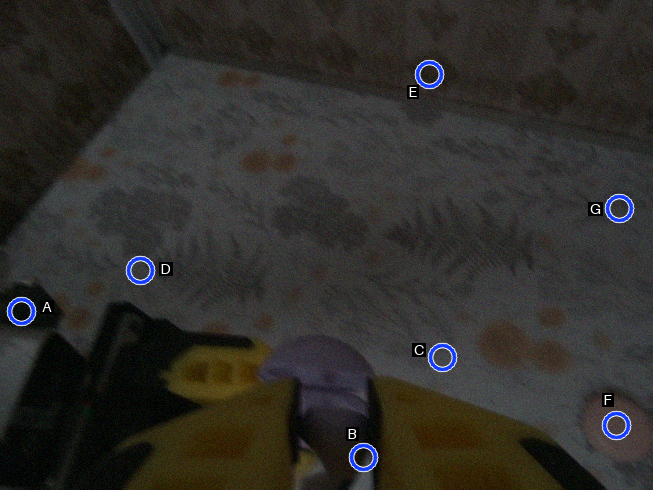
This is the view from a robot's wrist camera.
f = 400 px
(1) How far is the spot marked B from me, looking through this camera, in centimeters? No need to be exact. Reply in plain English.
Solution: Relative to the camera, the spot marked B sits at a depth of 9 centimeters.
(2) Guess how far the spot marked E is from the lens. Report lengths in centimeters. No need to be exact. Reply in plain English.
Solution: From where the picture was taken, the spot marked E is about 53 centimeters away.
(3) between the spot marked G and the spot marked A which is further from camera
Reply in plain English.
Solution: From the camera's viewpoint, the farther of the spot marked G and the spot marked A is the spot marked G.
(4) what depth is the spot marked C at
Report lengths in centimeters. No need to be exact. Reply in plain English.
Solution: From the lens, the spot marked C is about 38 centimeters away.
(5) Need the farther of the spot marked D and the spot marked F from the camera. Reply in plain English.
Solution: As for the spot marked D and the spot marked F, the farther away is the spot marked D.
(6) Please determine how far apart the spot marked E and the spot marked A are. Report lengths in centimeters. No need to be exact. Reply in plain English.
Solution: Going straight from the spot marked E to the spot marked A covers 53 centimeters.
